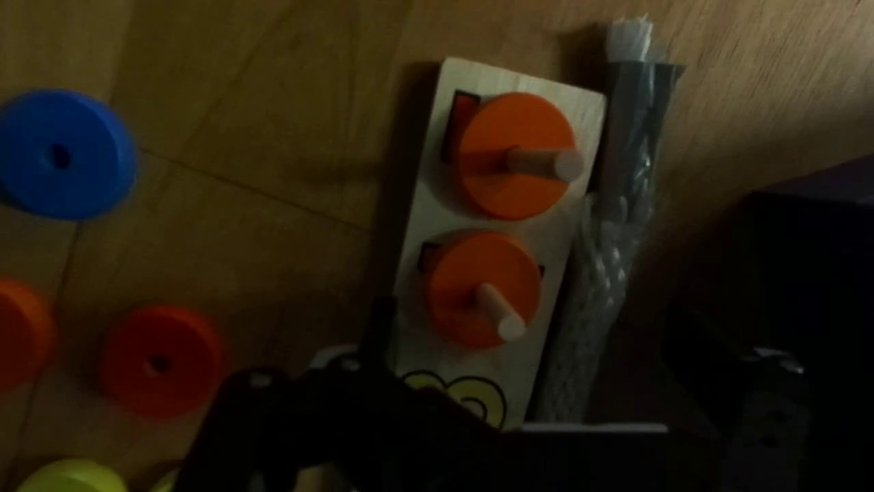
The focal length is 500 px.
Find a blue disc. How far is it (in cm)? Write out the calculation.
Pixel: (68, 151)
Edge pixels: (68, 91), (68, 219)
Size in the image = 219 − 91 = 128 px
Actual size ≈ 3.8 cm
Distance = focal length × actual size ÷ size in the image = 500 × 3.8 ÷ 128 = 14.8 cm
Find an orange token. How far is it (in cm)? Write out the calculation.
Pixel: (162, 364)
Edge pixels: (147, 416), (179, 308)
Size in the image = √((179 − 147)² + (416 − 308)²) = 113 px
Actual size ≈ 3.8 cm
Distance = focal length × actual size ÷ size in the image = 500 × 3.8 ÷ 113 = 16.8 cm
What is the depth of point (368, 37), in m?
0.16
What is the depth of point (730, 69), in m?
0.17
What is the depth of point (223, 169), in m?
0.16
